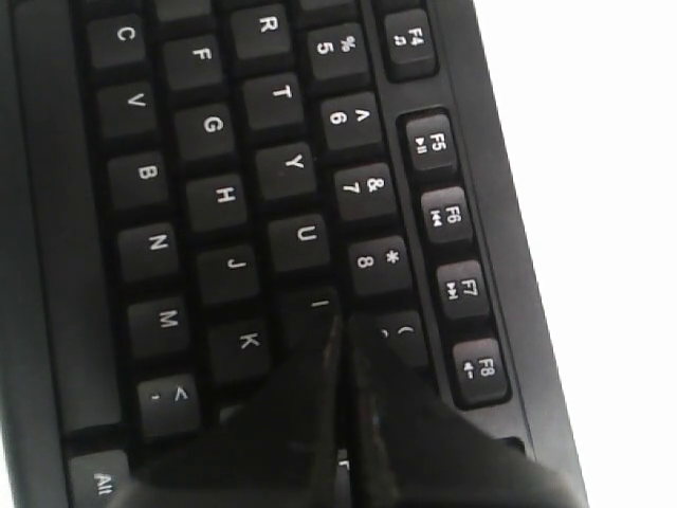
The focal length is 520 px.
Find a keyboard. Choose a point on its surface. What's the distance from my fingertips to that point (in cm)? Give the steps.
Where the fingertips would meet: at (344, 380), depth: about 12.0 cm
Keyboard: at (269, 177), depth: about 13.3 cm
Ahead = object depth - fingertip depth = 13.3 - 12.0 = 1.3 cm
Right of the fingertips: about -1.9 cm
Down from the fingertips: about -4.8 cm
Total distance = sqrt(ahead^2 + right^2 + down^2) = sqrt(1.3^2 + (-1.9)^2 + (-4.8)^2) = 5.3 cm
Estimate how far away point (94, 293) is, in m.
0.132
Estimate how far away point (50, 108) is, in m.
0.138
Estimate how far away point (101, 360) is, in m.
0.130
